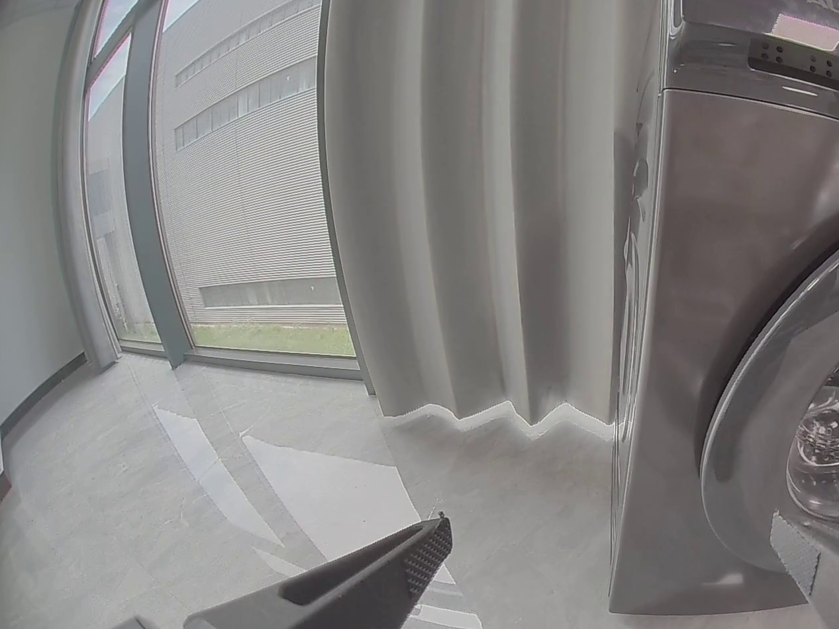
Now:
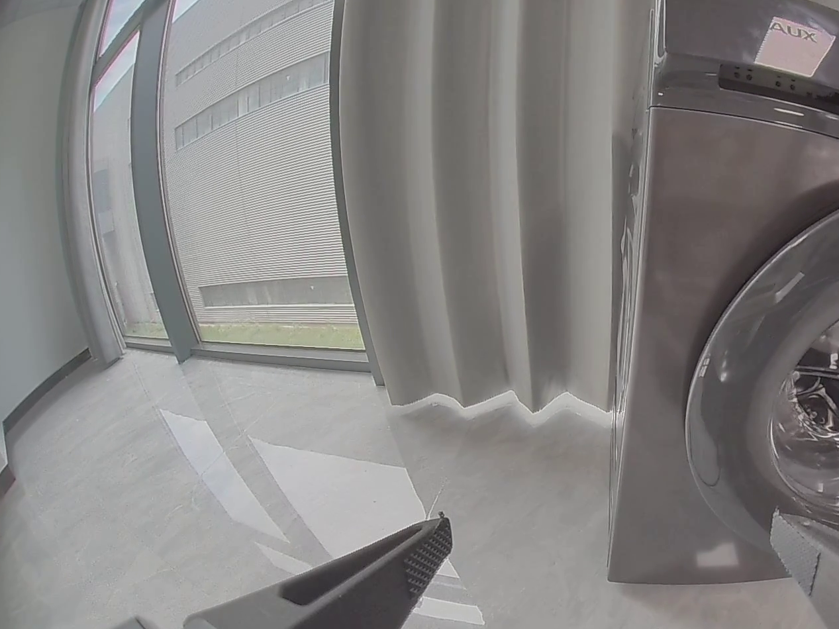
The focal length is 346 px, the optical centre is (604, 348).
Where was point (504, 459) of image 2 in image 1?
[500, 476]
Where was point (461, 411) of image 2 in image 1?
[456, 423]
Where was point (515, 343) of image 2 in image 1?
[511, 353]
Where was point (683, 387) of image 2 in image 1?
[697, 423]
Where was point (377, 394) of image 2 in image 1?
[370, 404]
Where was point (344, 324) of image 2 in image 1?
[335, 330]
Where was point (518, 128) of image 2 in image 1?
[512, 123]
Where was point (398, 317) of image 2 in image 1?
[389, 325]
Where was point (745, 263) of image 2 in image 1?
[776, 281]
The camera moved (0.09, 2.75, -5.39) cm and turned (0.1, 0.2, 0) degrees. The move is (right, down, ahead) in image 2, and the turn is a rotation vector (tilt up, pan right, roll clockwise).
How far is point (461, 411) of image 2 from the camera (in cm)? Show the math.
In image 1: (456, 423)
Lens distortion: too large to triangulate
Depth ≈ 101.3 cm
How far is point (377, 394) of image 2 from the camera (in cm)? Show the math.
In image 1: (370, 404)
Lens distortion: too large to triangulate
Depth ≈ 105.3 cm
